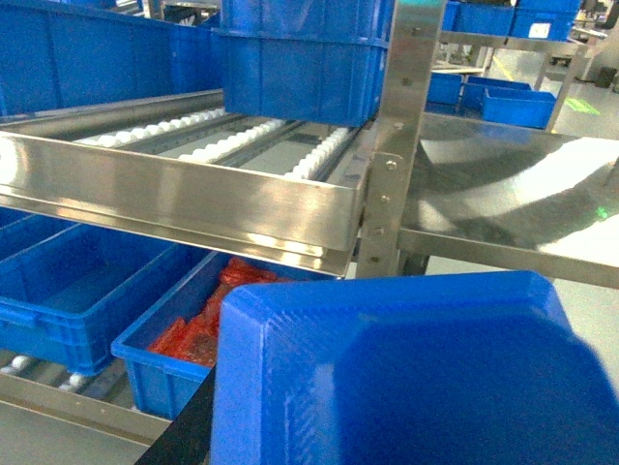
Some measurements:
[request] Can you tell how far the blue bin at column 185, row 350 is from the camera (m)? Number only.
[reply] 0.783
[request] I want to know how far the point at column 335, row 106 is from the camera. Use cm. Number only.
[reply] 82.2
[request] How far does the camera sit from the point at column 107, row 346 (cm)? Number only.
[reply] 84.7
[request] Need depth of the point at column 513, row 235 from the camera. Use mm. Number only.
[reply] 590
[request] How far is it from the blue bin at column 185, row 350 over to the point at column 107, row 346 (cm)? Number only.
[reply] 20.2
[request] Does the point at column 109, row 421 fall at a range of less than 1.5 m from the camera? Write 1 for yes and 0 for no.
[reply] 1
